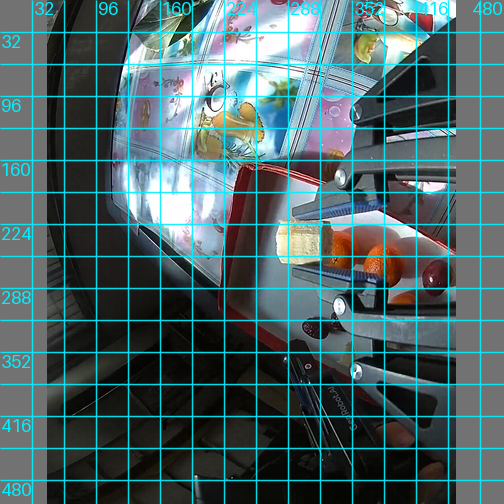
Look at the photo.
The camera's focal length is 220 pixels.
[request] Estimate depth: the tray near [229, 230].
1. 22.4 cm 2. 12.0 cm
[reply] 1
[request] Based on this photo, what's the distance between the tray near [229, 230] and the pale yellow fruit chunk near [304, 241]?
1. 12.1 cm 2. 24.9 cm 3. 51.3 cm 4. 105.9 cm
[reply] 1
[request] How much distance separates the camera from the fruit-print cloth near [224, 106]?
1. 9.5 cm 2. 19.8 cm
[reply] 2
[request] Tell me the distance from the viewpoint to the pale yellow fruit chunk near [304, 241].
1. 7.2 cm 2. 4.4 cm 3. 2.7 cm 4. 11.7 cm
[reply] 4
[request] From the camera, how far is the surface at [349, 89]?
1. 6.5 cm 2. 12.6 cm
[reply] 2
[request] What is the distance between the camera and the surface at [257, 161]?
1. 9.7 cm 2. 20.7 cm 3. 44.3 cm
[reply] 2
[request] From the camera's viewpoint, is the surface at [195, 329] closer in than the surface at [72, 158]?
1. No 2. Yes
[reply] 1
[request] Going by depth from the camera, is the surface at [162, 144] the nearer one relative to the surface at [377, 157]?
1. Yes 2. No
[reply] 2
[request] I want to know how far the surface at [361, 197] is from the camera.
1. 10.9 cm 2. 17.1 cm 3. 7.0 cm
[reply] 3
